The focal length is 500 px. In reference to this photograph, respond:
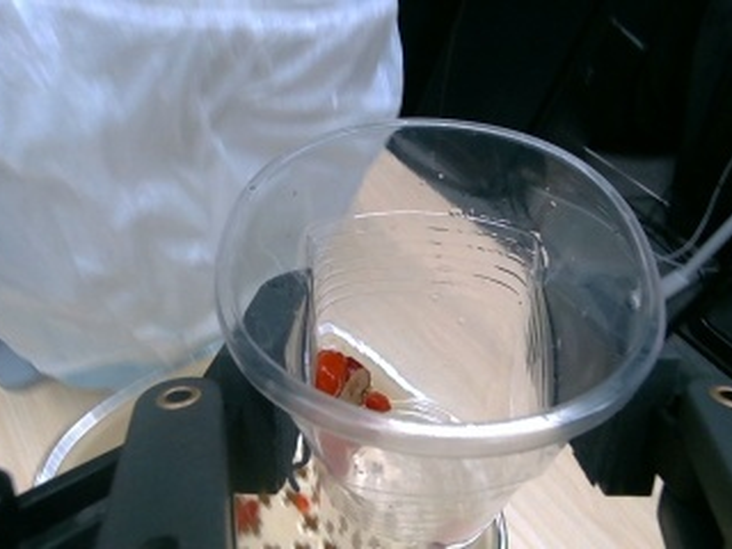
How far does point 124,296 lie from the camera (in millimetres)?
226

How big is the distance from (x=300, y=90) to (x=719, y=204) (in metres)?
2.03

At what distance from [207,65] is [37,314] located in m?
0.14

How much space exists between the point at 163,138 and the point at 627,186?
2.28 m

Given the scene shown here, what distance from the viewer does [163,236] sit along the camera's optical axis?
21.5cm

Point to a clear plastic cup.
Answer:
(433, 332)

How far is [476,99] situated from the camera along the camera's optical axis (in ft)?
5.52

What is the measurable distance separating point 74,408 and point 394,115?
259mm

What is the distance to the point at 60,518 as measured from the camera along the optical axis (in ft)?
0.20

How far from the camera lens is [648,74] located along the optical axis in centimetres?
184.4

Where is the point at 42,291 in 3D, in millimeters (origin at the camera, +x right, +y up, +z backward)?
(-137, -7, -213)

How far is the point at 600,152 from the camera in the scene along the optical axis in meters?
2.12

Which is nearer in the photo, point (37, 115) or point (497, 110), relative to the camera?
point (37, 115)

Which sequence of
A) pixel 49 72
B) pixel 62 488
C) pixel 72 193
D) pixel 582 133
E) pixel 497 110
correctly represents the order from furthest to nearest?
1. pixel 582 133
2. pixel 497 110
3. pixel 72 193
4. pixel 49 72
5. pixel 62 488

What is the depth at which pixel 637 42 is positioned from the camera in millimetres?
1562

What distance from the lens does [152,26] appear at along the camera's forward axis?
0.16m

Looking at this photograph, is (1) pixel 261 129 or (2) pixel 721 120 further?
(2) pixel 721 120

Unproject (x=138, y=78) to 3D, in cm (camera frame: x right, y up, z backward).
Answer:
(-7.7, 6.6, -17.0)
